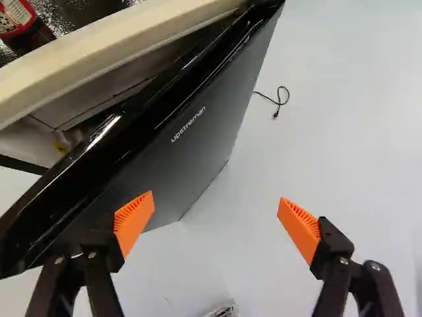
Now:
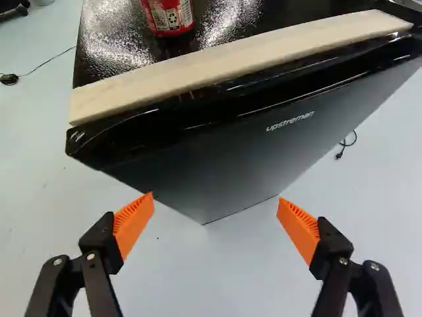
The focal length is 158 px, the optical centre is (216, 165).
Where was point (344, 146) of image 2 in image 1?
[279, 105]
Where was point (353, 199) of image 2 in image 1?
[290, 150]
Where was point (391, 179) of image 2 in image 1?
[319, 127]
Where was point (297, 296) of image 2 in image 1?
[255, 240]
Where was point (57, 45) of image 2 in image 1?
out of view
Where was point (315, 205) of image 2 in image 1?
[260, 163]
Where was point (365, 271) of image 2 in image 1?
on the gripper
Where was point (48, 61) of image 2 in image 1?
out of view
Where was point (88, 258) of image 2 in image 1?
on the gripper
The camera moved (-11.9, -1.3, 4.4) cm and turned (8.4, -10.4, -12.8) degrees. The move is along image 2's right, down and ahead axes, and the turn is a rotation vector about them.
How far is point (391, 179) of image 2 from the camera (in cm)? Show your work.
Same point in image 1: (319, 127)
Lens distortion: too large to triangulate
Depth ≈ 91.5 cm
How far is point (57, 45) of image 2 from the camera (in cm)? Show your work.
Same point in image 1: out of view, so can't triangulate
Depth ≈ 175.1 cm
